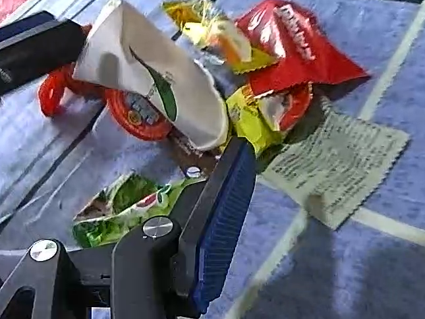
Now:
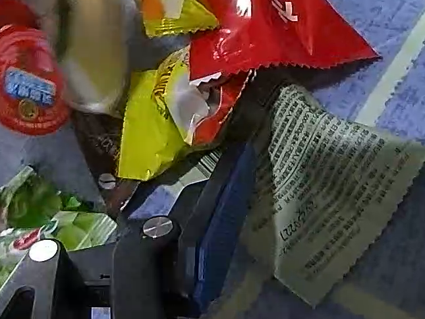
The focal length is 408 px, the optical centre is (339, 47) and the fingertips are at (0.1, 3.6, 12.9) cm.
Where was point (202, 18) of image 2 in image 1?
[266, 59]
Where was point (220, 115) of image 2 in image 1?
[294, 111]
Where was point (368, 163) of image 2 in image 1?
[370, 144]
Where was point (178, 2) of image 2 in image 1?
[247, 51]
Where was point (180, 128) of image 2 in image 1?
[269, 122]
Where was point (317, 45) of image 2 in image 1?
[329, 71]
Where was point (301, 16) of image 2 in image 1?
[317, 56]
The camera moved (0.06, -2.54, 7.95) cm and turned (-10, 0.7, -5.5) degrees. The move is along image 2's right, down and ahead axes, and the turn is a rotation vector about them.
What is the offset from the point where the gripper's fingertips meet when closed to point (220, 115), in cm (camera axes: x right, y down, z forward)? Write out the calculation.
In image 1: (294, 111)
Lens distortion: small
Corrected for the turn = (294, 111) rotated by (10, -0.7, 5.5) degrees = (287, 35)
Parallax in y = 35 − 115 = -80 px
Pixels from centre = 35 − 47 = -12 px
Depth = (focal length × move down − pixels from centre × move ahead) ÷ parallax = (408 × (-2.54) − (-12) × 7.95) ÷ (-80) = (-1036.32 − (-95.4)) ÷ (-80) = -940.92 ÷ (-80) = 11.8 cm
Right of the camera ≈ -3.6 cm
Down from the camera ≈ 2.0 cm
Offset = (right, down, depth) − fingertips = (-3.6, 2.0, 11.8) − (0.1, 3.6, 12.9) = (-3.7, -1.6, -1.1) cm
Between the fingers? no
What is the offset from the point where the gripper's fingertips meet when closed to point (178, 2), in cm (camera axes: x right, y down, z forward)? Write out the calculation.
In image 1: (247, 51)
Lens distortion: too large to triangulate
Depth ≈ 13.4 cm
Right of the camera ≈ -5.6 cm
Down from the camera ≈ -1.6 cm
Offset = (right, down, depth) − fingertips = (-5.6, -1.6, 13.4) − (0.1, 3.6, 12.9) = (-5.7, -5.2, 0.5) cm
Between the fingers? no
